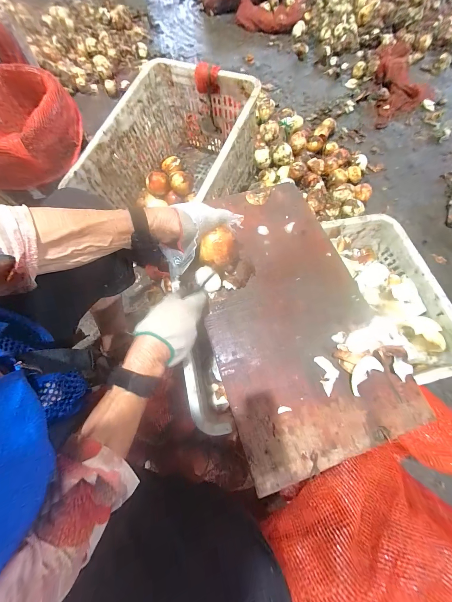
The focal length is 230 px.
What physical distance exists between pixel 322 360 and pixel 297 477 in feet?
0.56

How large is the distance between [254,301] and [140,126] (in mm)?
698

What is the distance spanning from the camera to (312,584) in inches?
10.70

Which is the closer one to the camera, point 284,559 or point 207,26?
point 284,559

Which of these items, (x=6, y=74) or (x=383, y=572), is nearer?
(x=383, y=572)

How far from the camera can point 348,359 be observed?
37.4 centimetres

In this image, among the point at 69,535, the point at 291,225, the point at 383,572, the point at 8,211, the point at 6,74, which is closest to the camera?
the point at 69,535

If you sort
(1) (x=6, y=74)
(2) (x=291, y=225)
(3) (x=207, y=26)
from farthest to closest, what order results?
(3) (x=207, y=26)
(1) (x=6, y=74)
(2) (x=291, y=225)

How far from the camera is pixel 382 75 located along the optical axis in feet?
4.03

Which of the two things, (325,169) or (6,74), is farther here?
(325,169)

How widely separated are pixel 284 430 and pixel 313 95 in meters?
1.73

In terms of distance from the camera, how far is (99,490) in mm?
230

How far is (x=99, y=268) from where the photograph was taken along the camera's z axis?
0.46 metres

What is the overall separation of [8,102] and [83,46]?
1.09 metres

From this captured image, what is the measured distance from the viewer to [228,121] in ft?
2.48

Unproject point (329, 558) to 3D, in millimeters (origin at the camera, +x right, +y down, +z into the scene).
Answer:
(125, 312, 276)

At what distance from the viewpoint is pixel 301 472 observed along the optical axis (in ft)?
1.06

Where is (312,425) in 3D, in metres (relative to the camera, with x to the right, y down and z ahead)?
(0.131, 0.189, 0.345)

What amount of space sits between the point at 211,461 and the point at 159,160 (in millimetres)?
958

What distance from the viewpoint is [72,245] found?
0.28 meters

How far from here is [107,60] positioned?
1.18 metres

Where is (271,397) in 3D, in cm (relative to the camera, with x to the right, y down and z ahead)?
(7.2, 15.4, 36.2)

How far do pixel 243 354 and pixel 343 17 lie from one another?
6.890 ft
